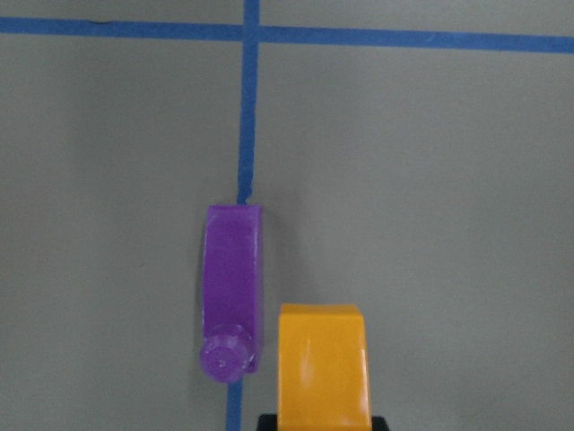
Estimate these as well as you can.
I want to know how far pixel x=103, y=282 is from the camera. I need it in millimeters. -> 273 millimeters
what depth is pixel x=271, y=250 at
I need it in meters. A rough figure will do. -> 0.27 meters
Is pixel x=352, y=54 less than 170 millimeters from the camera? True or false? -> false
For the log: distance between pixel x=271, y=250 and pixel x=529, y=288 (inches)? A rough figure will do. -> 6 inches
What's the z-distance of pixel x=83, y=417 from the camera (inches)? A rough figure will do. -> 11 inches
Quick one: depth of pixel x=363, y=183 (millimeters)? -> 260 millimeters
